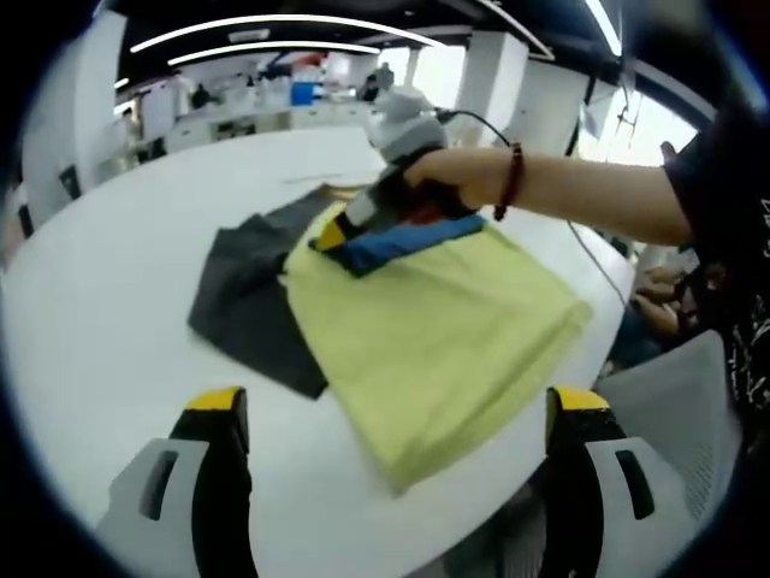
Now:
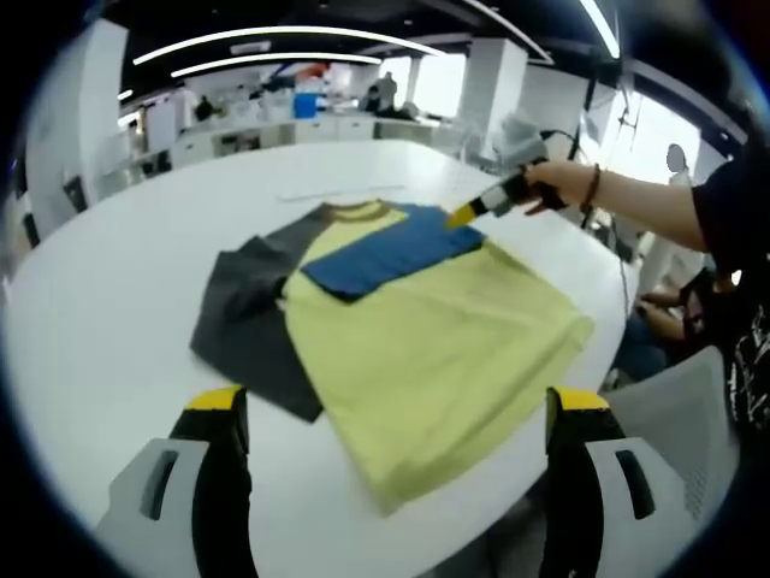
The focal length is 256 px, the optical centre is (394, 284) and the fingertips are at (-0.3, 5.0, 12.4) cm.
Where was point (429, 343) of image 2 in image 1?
[433, 321]
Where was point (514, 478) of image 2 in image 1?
[522, 458]
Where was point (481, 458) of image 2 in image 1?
[490, 436]
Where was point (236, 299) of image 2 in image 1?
[236, 275]
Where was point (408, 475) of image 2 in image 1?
[417, 452]
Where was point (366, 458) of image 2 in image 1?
[373, 435]
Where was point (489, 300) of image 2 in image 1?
[490, 282]
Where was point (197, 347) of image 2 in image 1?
[195, 323]
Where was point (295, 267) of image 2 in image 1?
[296, 244]
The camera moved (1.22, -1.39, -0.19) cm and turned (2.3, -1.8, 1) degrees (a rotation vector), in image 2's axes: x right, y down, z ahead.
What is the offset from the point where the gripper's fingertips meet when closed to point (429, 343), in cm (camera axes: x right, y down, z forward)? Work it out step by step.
In image 1: (433, 321)
Lens distortion: small
With the camera's turn undone = (433, 321) rotated by (-2.3, 1.8, -1) degrees = (442, 331)
Disparity in x = 442 − 429 = 13 px
Pixels from centre = 442 − 394 = 48 px
Depth = (focal length × move right − pixels from centre × move ahead) / disparity = (256 × 1.22 − 48 × (-0.19)) / 13 = (312.32 − (-9.12)) / 13 = 321.44 / 13 = 24.7 cm
Right of the camera ≈ 3.5 cm
Down from the camera ≈ 5.9 cm
From the fingertips = (right, down, depth) − fingertips = (3.5, 5.9, 24.7) − (-0.3, 5.0, 12.4) = (3.8, 0.9, 12.3) cm
Would closing now pinch that exact spot? no
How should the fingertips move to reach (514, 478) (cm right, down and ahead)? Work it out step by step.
In image 1: (522, 458)
Lens distortion: noticeable, but triangulation still works here
With the camera's turn undone = (522, 458) rotated by (-2.3, 1.8, -1) degrees = (539, 474)
Disparity in x = 539 − 514 = 25 px
Pixels from centre = 539 − 394 = 145 px
Depth = (focal length × move right − pixels from centre × move ahead) / disparity = (256 × 1.22 − 145 × (-0.19)) / 25 = (312.32 − (-27.55)) / 25 = 339.87 / 25 = 13.6 cm
Right of the camera ≈ 9.1 cm
Down from the camera ≈ 14.8 cm
From the fingertips = (right, down, depth) − fingertips = (9.1, 14.8, 13.6) − (-0.3, 5.0, 12.4) = (9.4, 9.8, 1.2) cm
Would closing now pinch that exact spot? no
